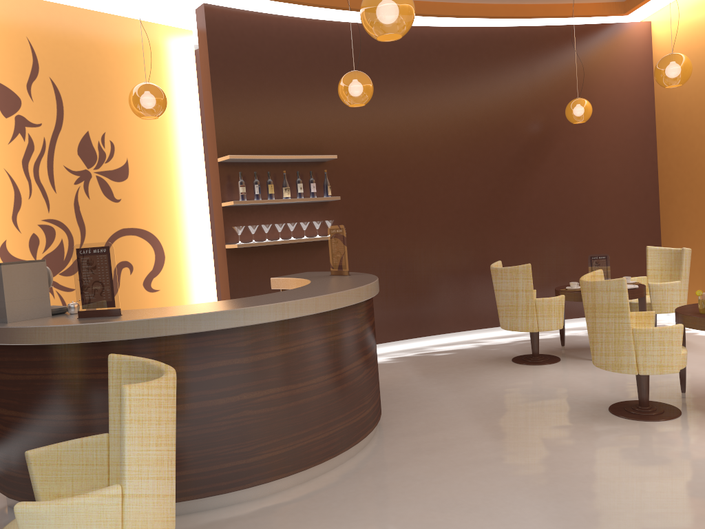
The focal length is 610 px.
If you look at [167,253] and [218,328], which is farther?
[167,253]

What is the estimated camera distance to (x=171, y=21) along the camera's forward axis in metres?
6.66

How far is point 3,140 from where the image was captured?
17.7 feet

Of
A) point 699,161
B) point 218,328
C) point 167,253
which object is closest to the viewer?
point 218,328

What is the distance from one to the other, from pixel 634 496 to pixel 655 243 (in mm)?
5574

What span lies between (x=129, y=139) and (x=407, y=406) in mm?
3868

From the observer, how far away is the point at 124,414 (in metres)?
2.06

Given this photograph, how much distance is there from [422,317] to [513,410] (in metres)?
2.76

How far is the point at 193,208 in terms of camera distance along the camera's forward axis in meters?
6.76

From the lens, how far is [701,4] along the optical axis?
680 centimetres

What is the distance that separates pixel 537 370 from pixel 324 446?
2839 mm

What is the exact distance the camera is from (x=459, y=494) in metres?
3.31

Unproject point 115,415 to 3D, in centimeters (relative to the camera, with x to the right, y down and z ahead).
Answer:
(-103, 66, 265)

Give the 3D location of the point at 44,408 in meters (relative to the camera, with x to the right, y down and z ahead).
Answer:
(-1.67, 0.78, 3.31)

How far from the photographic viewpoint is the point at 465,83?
24.4ft

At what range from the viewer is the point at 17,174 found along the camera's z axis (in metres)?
5.47

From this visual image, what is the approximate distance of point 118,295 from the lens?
339 cm

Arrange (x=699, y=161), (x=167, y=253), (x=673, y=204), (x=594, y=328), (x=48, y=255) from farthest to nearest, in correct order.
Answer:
(x=673, y=204) > (x=699, y=161) > (x=167, y=253) > (x=48, y=255) > (x=594, y=328)

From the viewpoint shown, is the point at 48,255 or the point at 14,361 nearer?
the point at 14,361

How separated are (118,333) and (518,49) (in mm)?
6249

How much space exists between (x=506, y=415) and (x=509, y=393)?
0.58 meters

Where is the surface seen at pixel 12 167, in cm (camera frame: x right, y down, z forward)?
(-303, -86, 544)
